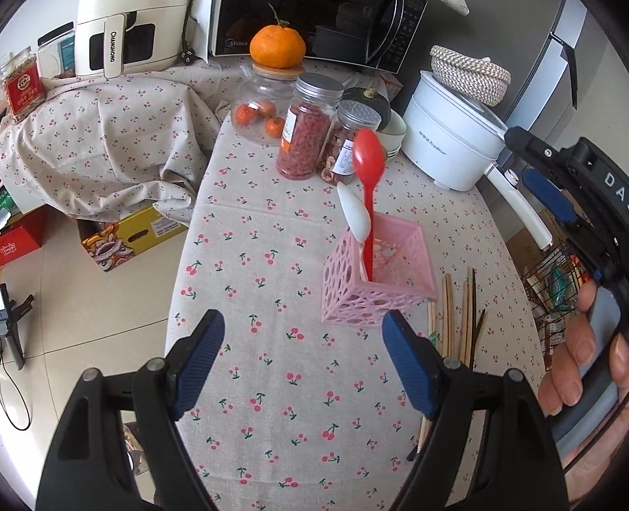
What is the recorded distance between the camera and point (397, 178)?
42.3 cm

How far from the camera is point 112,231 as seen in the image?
41.0 centimetres

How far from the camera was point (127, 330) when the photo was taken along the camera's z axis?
17.14 inches

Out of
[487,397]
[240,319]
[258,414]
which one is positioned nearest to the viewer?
[487,397]

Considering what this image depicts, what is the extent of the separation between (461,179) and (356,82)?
0.356 m

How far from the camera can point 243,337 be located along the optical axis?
0.222 m

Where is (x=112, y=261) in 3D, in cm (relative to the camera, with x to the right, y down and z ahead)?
(-49.8, 2.0, 46.8)

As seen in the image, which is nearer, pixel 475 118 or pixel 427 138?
pixel 475 118

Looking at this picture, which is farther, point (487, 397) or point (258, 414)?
point (258, 414)

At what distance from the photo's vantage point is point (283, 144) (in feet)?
1.009

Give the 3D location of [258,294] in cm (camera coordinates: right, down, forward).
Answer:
(-5.7, 4.0, 25.0)

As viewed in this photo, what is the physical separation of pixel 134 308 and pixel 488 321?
2.346 ft

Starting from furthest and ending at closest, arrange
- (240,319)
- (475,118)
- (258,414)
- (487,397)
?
1. (475,118)
2. (240,319)
3. (258,414)
4. (487,397)

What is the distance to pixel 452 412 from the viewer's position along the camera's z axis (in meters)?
0.054

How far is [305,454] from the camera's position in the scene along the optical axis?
17.5cm

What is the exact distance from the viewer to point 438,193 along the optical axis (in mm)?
441

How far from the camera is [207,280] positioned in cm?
24.0

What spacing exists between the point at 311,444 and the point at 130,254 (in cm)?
58.9

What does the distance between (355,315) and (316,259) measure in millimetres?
85

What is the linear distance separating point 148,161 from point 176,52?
23.7 cm

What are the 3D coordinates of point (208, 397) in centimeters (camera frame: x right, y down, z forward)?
(-9.3, 12.9, 18.2)

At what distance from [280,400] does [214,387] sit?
0.062 meters
